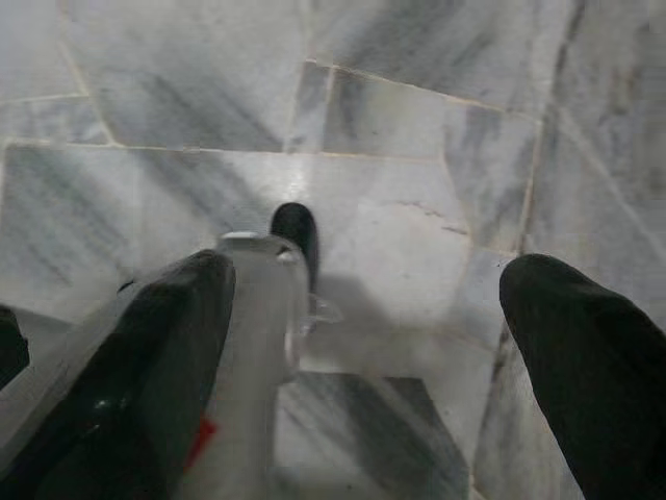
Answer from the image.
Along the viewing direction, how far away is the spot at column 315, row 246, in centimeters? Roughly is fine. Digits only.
63
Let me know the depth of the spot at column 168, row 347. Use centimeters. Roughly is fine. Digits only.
6
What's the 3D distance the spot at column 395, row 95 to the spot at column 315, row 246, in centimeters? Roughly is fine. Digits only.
25
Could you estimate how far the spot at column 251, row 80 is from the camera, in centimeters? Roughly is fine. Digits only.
63
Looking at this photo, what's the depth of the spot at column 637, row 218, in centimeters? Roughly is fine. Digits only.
64
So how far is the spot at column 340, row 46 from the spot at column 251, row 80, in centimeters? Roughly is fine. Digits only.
14
